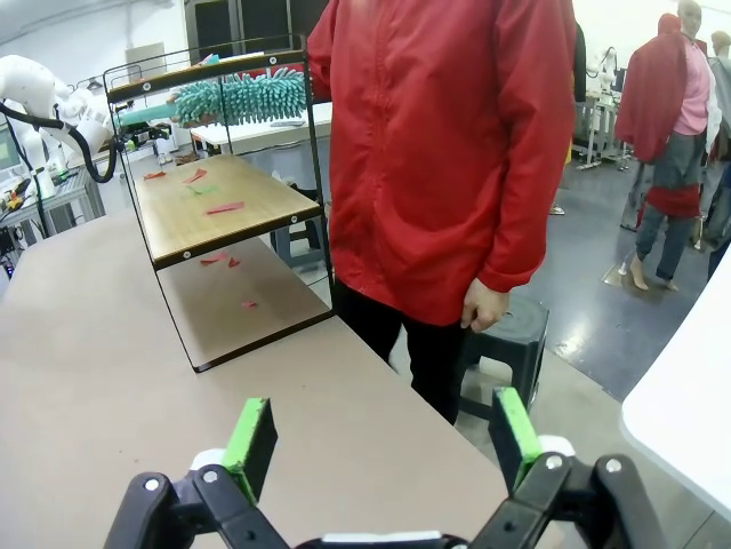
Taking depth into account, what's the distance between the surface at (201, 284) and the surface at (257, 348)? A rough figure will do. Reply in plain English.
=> The distance of the surface at (201, 284) from the surface at (257, 348) is about 22 cm.
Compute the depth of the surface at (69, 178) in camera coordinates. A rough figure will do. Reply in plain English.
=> Measured from the camera, the surface at (69, 178) is 207 cm away.
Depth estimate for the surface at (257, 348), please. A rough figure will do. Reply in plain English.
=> From the lens, the surface at (257, 348) is about 52 cm away.
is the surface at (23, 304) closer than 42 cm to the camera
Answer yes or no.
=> No
